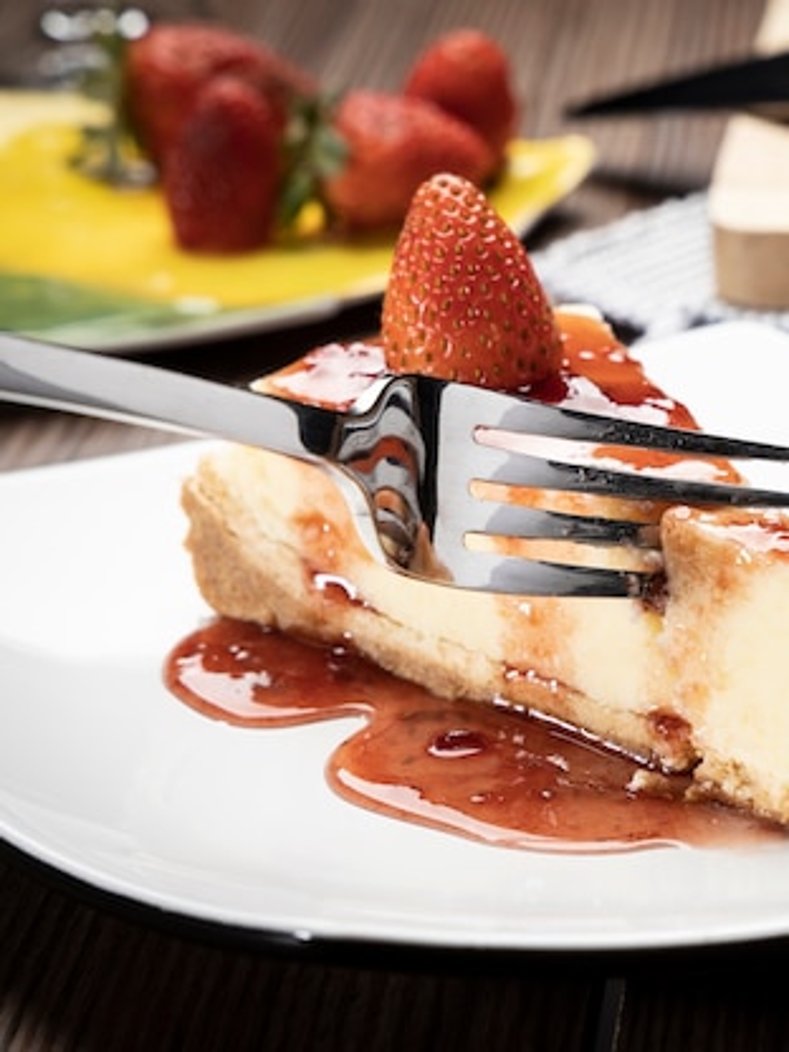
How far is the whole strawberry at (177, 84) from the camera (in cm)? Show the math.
Edges: (127, 86), (314, 86)
Physical size ≈ 4.1 cm
Size in pixels = 314 − 127 = 187 px
Focal length ≈ 3590 px
Distance = focal length × physical size / size in pixels = 3590 × 4.1 / 187 = 78.7 cm
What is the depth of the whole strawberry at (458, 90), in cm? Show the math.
Edges: (422, 52), (515, 130)
Physical size ≈ 2.7 cm
Size in pixels = √((515 − 422)² + (130 − 52)²) = 121 px
Distance = focal length × physical size / size in pixels = 3590 × 2.7 / 121 = 80.1 cm
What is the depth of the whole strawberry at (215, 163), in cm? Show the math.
Edges: (223, 75), (223, 252)
Physical size ≈ 3.7 cm
Size in pixels = 252 − 75 = 177 px
Distance = focal length × physical size / size in pixels = 3590 × 3.7 / 177 = 75.0 cm
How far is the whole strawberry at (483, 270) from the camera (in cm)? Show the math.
Edges: (468, 181), (468, 384)
Physical size ≈ 3.2 cm
Size in pixels = 384 − 181 = 203 px
Distance = focal length × physical size / size in pixels = 3590 × 3.2 / 203 = 56.6 cm
